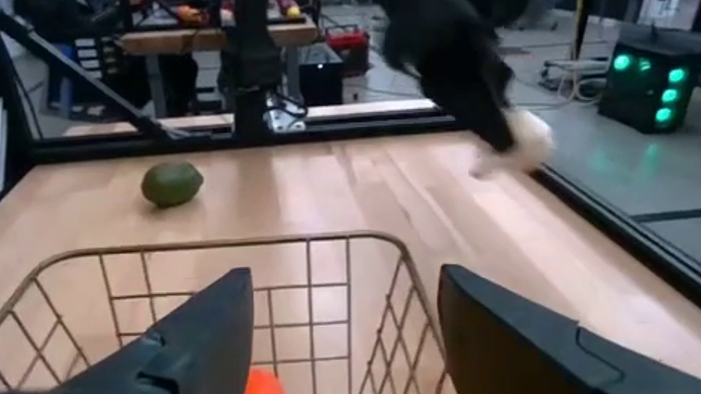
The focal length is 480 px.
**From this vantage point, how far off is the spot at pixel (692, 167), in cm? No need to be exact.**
302cm.

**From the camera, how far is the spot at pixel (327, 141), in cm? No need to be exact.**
82cm.

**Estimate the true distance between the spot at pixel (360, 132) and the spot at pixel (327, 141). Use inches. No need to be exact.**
2in.

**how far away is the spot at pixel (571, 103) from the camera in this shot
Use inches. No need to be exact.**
164in.

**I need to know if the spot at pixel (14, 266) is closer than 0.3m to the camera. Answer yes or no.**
No.

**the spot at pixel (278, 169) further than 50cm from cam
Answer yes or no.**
Yes.

